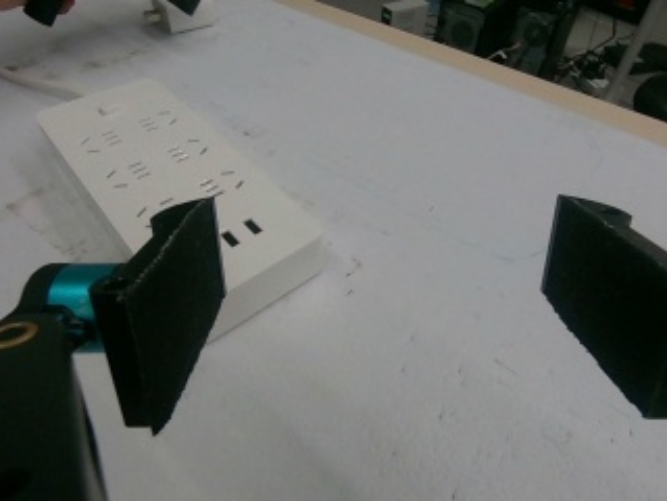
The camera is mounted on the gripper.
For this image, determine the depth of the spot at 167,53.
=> 17 inches
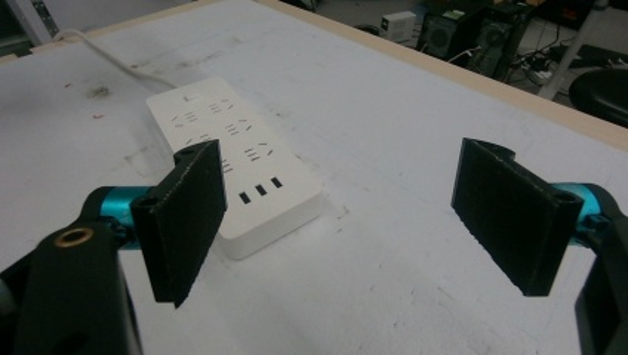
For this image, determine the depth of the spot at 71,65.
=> 18 inches
